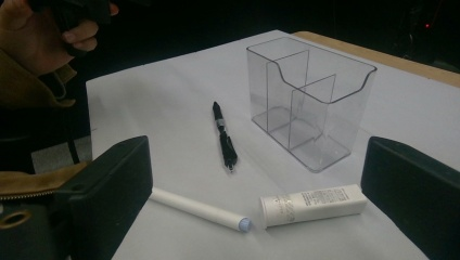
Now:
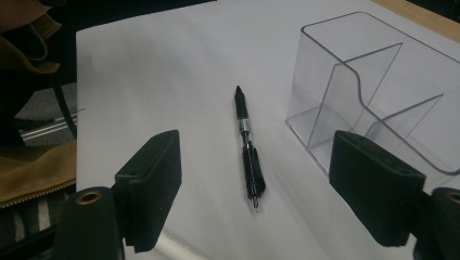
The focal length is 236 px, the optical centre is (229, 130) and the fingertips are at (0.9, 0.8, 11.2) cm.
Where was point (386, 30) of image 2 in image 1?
[300, 44]
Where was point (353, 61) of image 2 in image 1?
[279, 60]
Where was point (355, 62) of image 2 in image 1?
[280, 60]
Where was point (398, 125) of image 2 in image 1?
[314, 93]
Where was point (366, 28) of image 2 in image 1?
[289, 45]
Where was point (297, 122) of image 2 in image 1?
[259, 118]
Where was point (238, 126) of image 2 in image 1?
[216, 125]
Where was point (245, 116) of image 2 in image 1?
[221, 117]
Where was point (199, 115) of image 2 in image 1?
[185, 123]
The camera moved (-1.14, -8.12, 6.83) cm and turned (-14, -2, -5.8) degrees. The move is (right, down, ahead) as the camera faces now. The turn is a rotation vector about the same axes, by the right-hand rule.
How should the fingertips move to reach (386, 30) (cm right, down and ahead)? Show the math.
Same point in image 1: (300, 44)
Lens distortion: small
With the camera's turn undone = (300, 44) rotated by (14, 2, 5.8) degrees = (332, -21)
Shift in x = 332 - 386 = -54 px
Pixels from centre = 332 - 229 = 103 px
Depth = (focal length × move right - pixels from centre × move ahead) / shift = (236 × (-1.14) - 103 × 6.83) / (-54) = (-269.04 - 703.49) / (-54) = -972.53 / (-54) = 18.0 cm
Right of the camera = (x - centre x) × depth / focal length = (386 - 229) × 18.0 / 236 = 12.0 cm
Down from the camera = (y - centre y) × depth / focal length = (30 - 130) × 18.0 / 236 = -7.6 cm
Offset = (right, down, depth) - fingertips = (12.0, -7.6, 18.0) - (0.9, 0.8, 11.2) = (11.1, -8.4, 6.8) cm
Is that point where the fingertips would close? no
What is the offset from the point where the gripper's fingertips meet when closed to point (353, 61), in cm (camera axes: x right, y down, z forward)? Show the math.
Same point in image 1: (279, 60)
Lens distortion: small
With the camera's turn undone = (279, 60) rotated by (14, 2, 5.8) degrees = (305, -3)
Shift in y = -3 - 61 = -64 px
Pixels from centre = -3 - 130 = -133 px
Depth = (focal length × move down - pixels from centre × move ahead) / shift = (236 × (-8.12) - (-133) × 6.83) / (-64) = (-1916.32 - (-908.39)) / (-64) = -1007.93 / (-64) = 15.7 cm
Right of the camera = (x - centre x) × depth / focal length = (353 - 229) × 15.7 / 236 = 8.2 cm
Down from the camera = (y - centre y) × depth / focal length = (61 - 130) × 15.7 / 236 = -4.6 cm
Offset = (right, down, depth) - fingertips = (8.2, -4.6, 15.7) - (0.9, 0.8, 11.2) = (7.3, -5.4, 4.5) cm
Is that point where the fingertips would close? no
